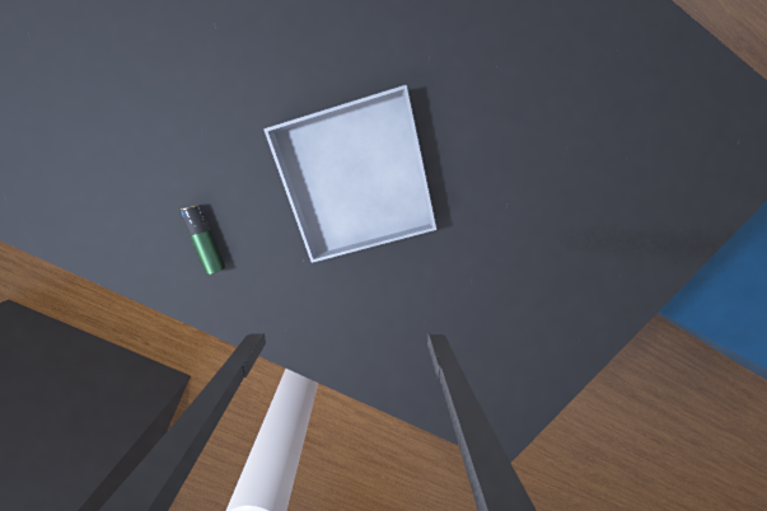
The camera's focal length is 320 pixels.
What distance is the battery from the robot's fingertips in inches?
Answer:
10.7
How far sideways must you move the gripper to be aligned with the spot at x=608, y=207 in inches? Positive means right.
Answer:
10.0
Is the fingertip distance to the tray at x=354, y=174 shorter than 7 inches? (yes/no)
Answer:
no
